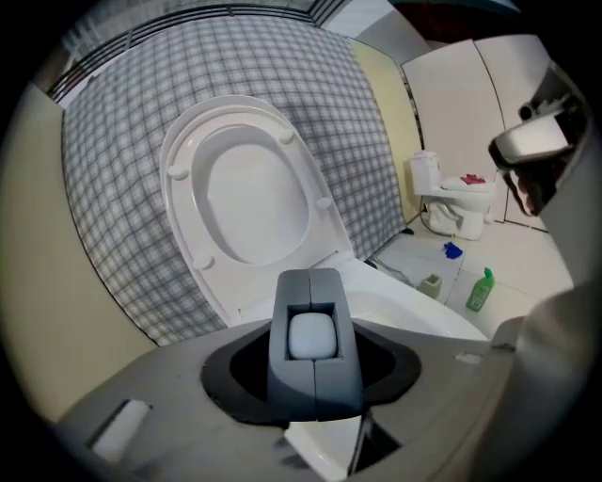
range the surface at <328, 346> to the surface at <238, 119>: 401 mm
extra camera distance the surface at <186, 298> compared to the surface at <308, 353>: 417 mm
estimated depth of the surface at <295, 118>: 494 mm
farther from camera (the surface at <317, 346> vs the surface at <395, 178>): The surface at <395, 178>
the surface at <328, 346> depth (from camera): 71 mm
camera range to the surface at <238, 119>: 234 mm
